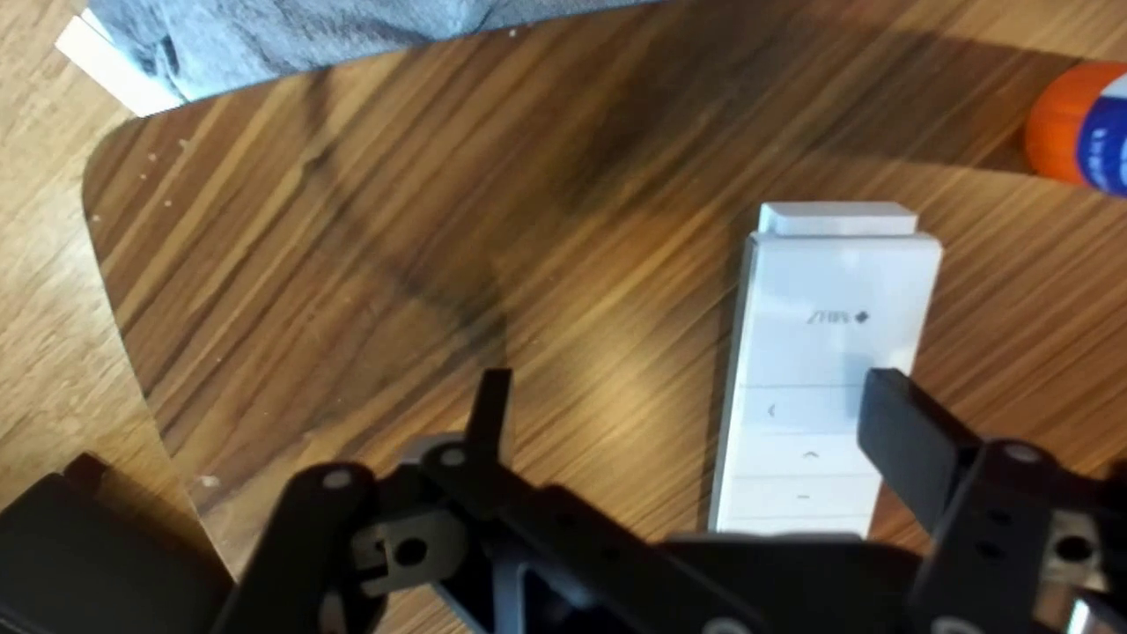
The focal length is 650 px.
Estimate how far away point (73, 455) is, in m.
1.27
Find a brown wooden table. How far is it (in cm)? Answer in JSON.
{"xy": [599, 291], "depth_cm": 16.9}
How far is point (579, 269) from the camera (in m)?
0.17
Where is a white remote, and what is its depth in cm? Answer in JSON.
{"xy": [819, 352], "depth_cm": 15.8}
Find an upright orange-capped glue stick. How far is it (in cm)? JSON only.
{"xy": [1070, 124], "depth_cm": 13.8}
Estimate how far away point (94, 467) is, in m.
1.28
